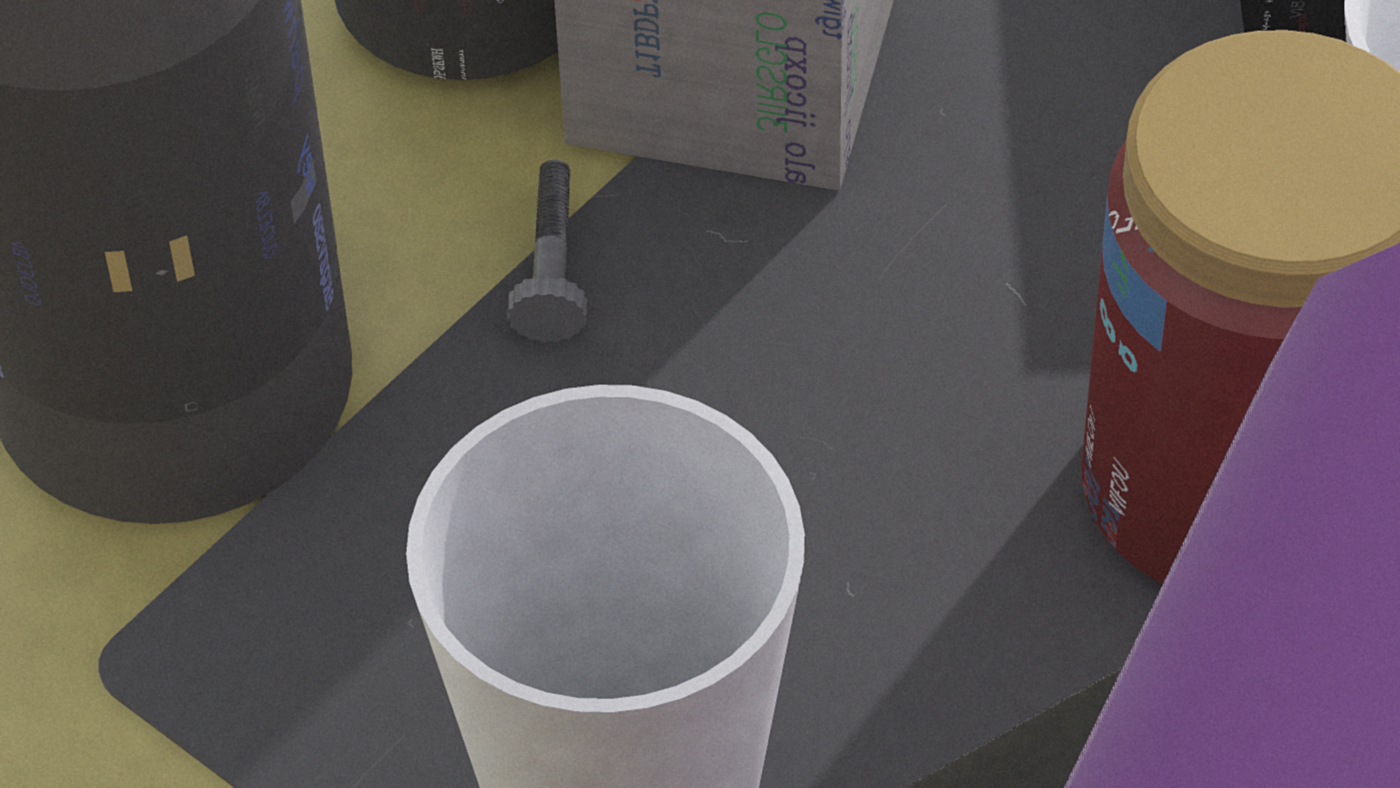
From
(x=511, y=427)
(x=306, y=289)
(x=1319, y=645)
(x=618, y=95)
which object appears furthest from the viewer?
(x=618, y=95)

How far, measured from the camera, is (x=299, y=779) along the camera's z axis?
907 mm

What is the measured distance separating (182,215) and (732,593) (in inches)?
5.65

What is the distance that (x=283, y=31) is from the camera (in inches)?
33.80

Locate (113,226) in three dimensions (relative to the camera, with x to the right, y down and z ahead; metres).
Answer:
(-0.126, -0.036, 0.862)

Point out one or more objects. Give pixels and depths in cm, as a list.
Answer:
- cup (609, 591): 87.8 cm

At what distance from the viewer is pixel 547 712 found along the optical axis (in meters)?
0.791

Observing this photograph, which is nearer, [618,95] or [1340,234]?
[1340,234]

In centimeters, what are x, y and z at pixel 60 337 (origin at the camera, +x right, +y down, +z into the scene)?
(-14.2, -1.3, 89.6)

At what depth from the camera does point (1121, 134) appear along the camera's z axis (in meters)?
1.017

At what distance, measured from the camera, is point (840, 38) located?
3.154 ft

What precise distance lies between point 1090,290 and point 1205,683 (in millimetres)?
573

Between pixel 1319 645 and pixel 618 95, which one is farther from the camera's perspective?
pixel 618 95

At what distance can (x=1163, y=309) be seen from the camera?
2.800 ft

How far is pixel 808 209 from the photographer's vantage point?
1004 millimetres

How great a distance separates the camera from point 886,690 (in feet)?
3.013

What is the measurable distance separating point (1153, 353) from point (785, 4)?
0.474ft

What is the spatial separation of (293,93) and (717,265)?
0.507 ft
